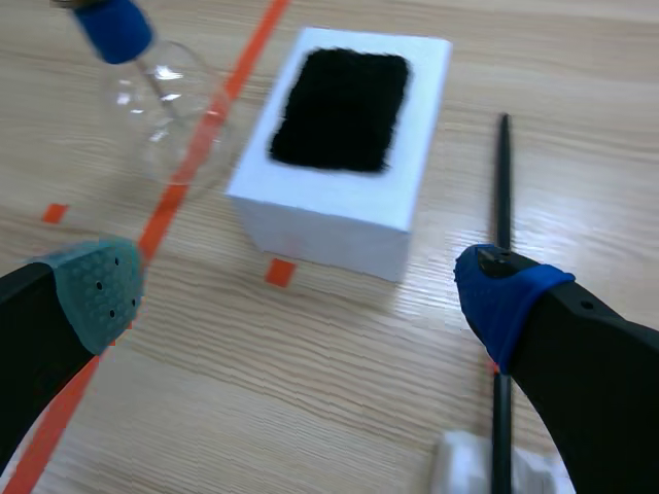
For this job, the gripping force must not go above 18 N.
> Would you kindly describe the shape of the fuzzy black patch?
The fuzzy black patch is roughly rectangular.
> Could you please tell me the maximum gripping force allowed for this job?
18 N
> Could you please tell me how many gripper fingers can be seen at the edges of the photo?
Two fingers
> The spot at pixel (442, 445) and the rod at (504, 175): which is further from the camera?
the rod at (504, 175)
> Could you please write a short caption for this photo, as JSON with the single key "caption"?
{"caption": "A robot gripper over a wooden surface with a white block, a black rod and red tape"}
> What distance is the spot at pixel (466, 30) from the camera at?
38.6 cm
